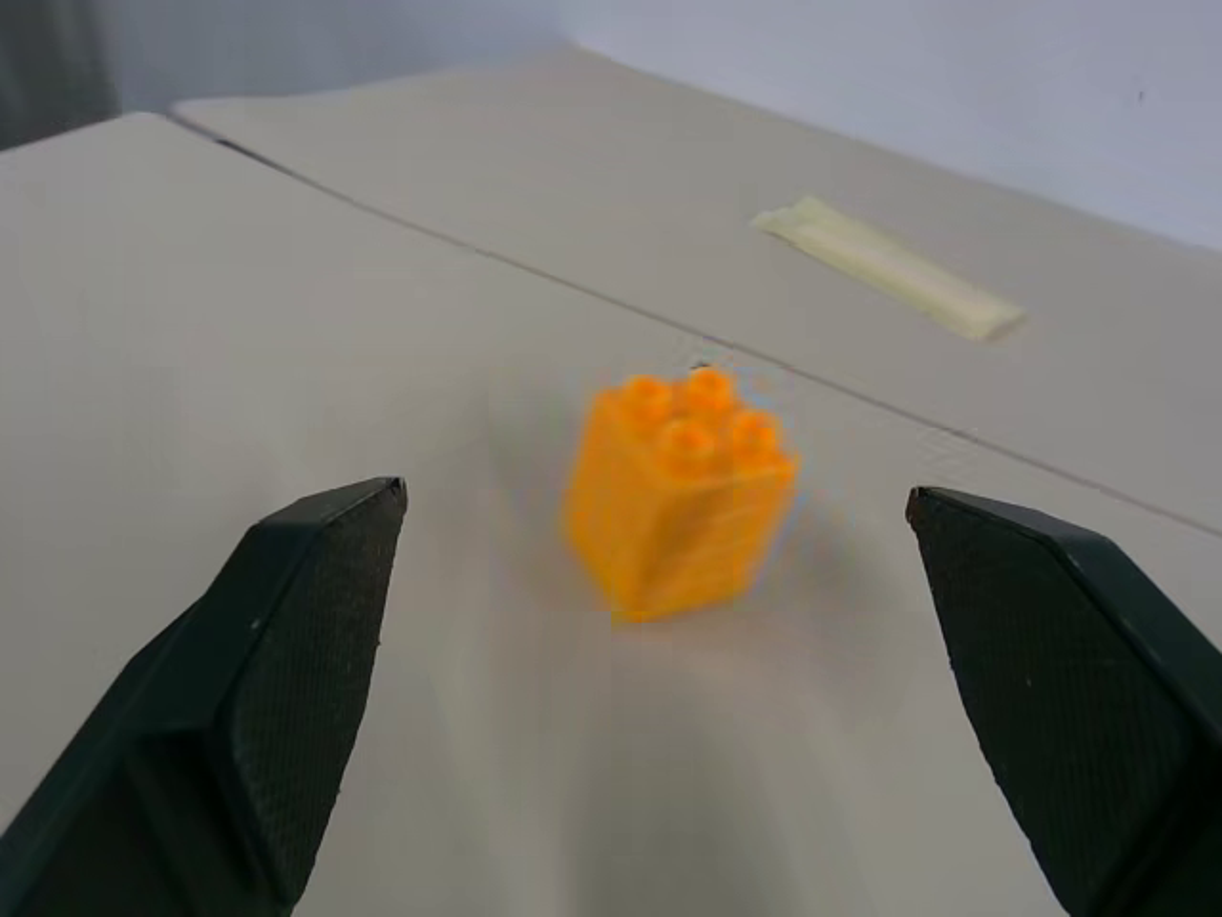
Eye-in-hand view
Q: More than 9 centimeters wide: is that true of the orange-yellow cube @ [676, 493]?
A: No
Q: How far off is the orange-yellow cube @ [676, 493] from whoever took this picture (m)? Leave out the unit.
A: 0.140
